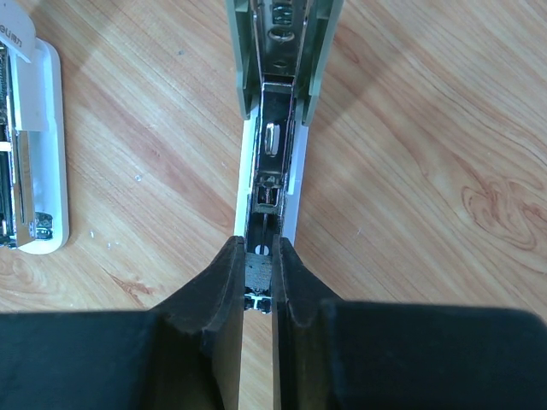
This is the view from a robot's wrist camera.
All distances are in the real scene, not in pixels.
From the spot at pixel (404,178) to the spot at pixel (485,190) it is 3.9 centimeters.
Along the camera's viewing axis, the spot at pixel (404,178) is 18.1 centimeters out.
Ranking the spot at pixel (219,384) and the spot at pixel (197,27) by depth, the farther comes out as the spot at pixel (197,27).
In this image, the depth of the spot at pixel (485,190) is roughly 18.1 centimeters.
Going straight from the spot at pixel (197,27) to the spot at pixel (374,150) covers 10.3 centimeters.
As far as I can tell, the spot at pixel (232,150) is 18.1 centimeters from the camera.
